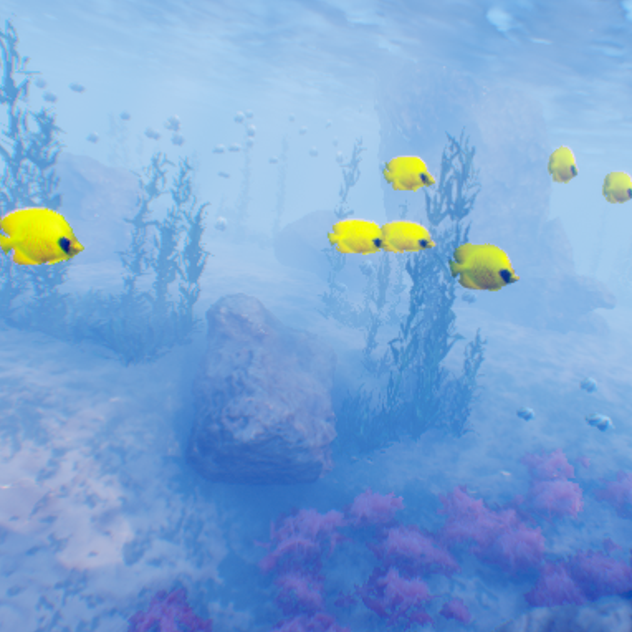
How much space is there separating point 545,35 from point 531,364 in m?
13.0

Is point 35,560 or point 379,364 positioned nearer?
point 35,560

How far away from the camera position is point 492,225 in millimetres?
28885

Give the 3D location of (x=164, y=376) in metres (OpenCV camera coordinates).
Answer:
(-3.95, 1.57, 15.30)

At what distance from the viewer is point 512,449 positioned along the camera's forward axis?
15.4m

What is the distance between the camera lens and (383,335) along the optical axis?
21.9 metres

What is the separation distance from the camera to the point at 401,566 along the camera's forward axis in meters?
11.1

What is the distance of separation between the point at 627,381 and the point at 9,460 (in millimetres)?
20526

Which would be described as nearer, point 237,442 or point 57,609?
point 57,609

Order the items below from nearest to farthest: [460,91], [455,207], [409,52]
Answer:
[455,207] → [409,52] → [460,91]

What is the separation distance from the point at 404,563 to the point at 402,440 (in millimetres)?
4932

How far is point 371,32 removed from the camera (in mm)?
23514

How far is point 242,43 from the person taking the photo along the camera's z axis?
3205 centimetres

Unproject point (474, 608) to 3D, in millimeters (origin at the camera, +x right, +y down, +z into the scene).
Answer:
(3092, 5563, 10210)

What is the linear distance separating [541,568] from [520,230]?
2339 cm

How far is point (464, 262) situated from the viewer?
6.07 meters

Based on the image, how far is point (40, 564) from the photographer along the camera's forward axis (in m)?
9.96

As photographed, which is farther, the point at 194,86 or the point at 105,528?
the point at 194,86

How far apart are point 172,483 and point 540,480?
29.6ft

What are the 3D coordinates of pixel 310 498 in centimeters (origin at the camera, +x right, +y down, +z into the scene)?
(-3, 432, 1314)

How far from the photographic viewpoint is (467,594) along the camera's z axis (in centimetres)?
1054

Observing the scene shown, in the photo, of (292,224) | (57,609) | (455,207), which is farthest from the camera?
(292,224)

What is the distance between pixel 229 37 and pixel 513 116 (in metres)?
17.3
